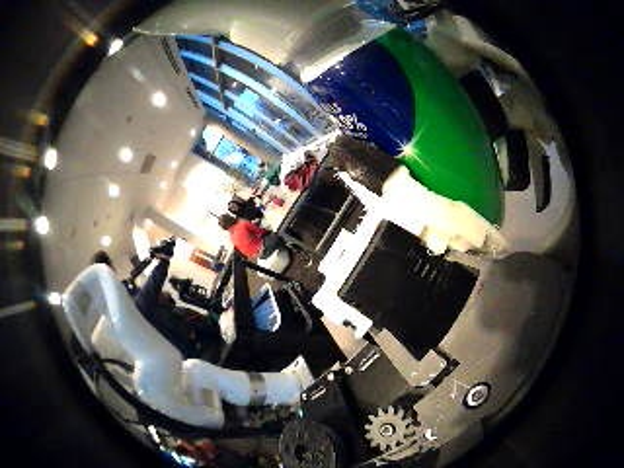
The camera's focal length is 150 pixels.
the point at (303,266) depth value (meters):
1.80
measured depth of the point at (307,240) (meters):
1.98
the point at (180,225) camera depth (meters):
4.42
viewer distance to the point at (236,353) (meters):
0.45
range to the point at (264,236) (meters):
1.94
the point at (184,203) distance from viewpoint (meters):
4.29
